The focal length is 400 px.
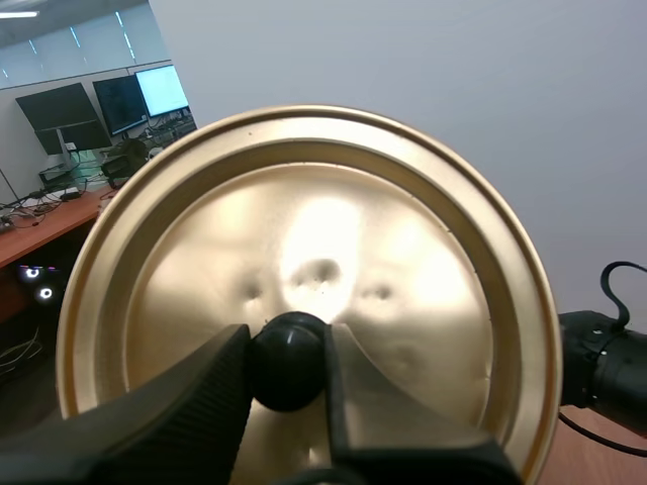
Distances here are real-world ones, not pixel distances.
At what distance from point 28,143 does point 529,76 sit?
2868 mm

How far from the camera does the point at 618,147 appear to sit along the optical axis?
43.3 centimetres

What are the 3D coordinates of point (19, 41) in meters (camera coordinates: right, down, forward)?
(-2.762, -1.778, 3.472)

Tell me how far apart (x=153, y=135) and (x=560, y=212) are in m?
3.065

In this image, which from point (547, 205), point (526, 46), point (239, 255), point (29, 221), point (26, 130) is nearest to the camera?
point (239, 255)

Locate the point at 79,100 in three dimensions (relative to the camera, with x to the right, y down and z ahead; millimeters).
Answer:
(-1488, -837, 2305)

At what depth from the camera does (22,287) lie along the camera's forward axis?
83.70 inches

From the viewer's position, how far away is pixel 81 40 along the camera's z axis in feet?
11.630

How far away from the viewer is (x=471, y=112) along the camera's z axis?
18.35 inches

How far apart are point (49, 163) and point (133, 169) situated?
2.021 feet

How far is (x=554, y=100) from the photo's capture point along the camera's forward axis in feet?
1.418

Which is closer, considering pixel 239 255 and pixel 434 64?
pixel 239 255

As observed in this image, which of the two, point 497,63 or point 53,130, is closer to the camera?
point 497,63

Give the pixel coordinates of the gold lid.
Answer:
(303, 282)

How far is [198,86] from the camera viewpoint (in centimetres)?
56.3

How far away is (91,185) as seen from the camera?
7.730 ft

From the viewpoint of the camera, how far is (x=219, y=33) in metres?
0.516

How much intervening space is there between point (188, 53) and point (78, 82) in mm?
2355
